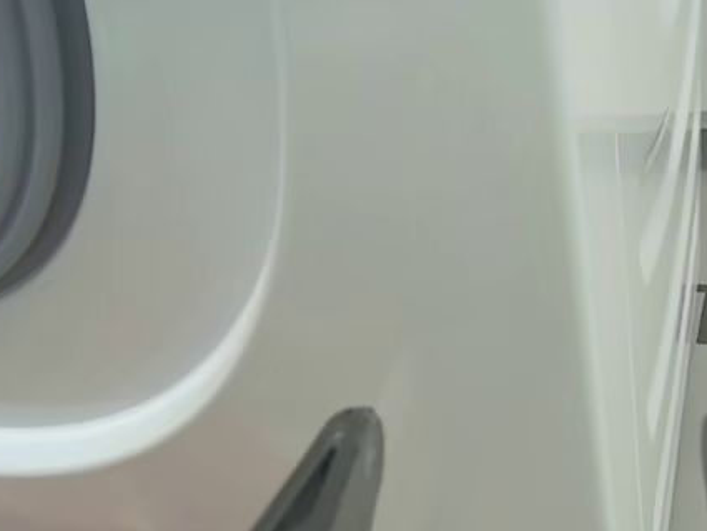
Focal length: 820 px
Q: How far from the camera would you say the spot at pixel (210, 401) is, in mm?
A: approx. 309mm
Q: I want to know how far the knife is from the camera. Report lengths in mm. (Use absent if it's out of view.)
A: absent
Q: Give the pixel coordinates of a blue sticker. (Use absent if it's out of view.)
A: absent
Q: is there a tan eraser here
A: nope
Q: Point to a grey rubber seal, then give the depth in mm. (Use absent if it's out of view.)
A: (37, 92), 277mm
Q: Find the distance between the spot at pixel (651, 14) and the camera. Report lengths in mm.
A: approx. 336mm
